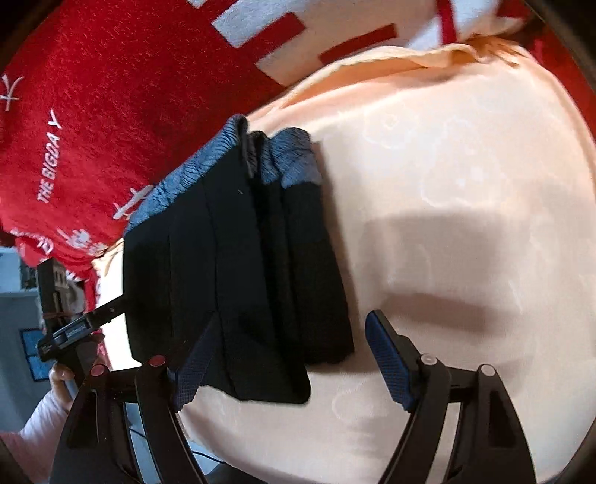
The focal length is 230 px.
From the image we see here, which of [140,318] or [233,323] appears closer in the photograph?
[233,323]

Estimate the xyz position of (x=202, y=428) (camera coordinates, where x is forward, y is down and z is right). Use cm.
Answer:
(24.2, 25.6, -13.3)

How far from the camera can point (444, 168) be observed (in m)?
0.13

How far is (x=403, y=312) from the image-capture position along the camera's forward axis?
13.7 centimetres

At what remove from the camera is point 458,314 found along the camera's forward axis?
0.12m

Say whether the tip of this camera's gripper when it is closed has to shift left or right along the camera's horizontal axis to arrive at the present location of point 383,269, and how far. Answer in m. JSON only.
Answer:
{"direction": "right", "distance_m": 0.060}

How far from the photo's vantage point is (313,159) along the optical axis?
15.5cm

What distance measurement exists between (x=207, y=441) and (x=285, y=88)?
45.2cm

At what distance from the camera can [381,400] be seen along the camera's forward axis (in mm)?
135

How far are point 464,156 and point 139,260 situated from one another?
0.32m

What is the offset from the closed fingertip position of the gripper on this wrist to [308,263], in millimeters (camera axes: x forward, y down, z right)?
(8, -30, 8)

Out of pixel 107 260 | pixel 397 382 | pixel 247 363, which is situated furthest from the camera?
pixel 107 260

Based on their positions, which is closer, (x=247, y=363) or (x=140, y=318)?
(x=247, y=363)

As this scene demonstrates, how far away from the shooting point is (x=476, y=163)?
11.2 cm

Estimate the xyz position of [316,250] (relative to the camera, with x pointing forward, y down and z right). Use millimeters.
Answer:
(138, -2, 14)

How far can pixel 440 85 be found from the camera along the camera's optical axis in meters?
0.12

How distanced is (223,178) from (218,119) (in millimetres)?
100

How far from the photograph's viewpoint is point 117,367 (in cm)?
49.4

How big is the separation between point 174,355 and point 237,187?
0.10 meters

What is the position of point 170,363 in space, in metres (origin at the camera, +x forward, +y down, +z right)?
(0.068, 0.040, -0.045)

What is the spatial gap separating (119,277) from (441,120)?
26.32 inches

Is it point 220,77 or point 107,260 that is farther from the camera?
point 107,260

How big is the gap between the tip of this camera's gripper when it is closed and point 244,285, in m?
0.04

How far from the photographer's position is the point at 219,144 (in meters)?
0.14

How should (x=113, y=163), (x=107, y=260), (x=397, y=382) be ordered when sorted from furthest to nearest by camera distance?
(x=107, y=260), (x=113, y=163), (x=397, y=382)

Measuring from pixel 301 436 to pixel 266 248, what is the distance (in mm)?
180

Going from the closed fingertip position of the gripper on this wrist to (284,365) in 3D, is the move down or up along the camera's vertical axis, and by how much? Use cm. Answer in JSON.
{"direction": "down", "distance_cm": 2.8}
